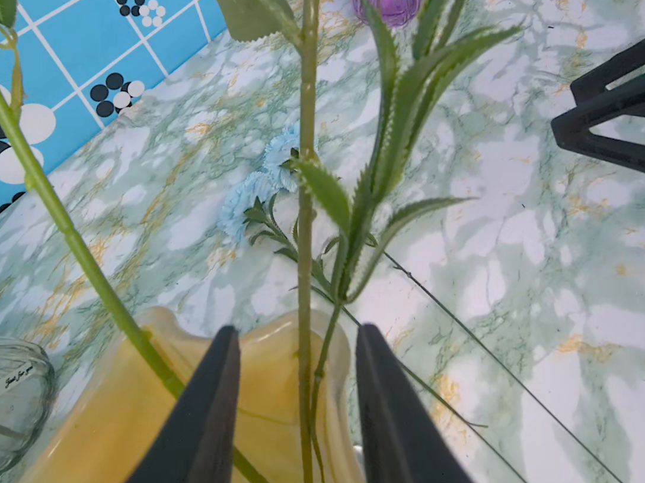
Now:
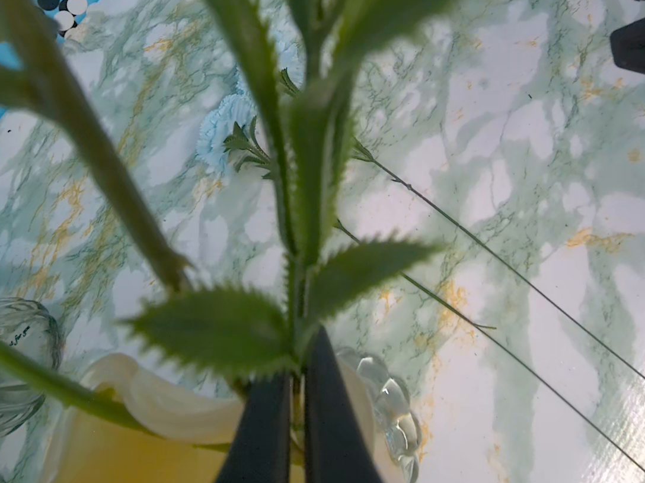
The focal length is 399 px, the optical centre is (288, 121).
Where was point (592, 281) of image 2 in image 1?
[585, 390]
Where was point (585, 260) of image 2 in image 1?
[577, 367]
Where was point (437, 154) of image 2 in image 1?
[437, 248]
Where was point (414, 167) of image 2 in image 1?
[415, 258]
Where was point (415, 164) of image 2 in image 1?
[416, 256]
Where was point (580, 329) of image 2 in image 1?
[574, 440]
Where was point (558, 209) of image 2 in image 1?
[550, 313]
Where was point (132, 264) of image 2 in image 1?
hidden
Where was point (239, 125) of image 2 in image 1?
[259, 200]
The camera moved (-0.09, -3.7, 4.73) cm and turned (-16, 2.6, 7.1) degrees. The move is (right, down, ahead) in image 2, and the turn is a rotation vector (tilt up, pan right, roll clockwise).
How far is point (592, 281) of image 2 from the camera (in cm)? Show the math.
Same point in image 1: (585, 390)
Lens distortion: small, but non-square pixels can throw off triangulation
Depth ≈ 27.3 cm
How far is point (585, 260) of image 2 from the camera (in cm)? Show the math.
Same point in image 1: (577, 367)
Lens distortion: small, but non-square pixels can throw off triangulation
Depth ≈ 27.8 cm
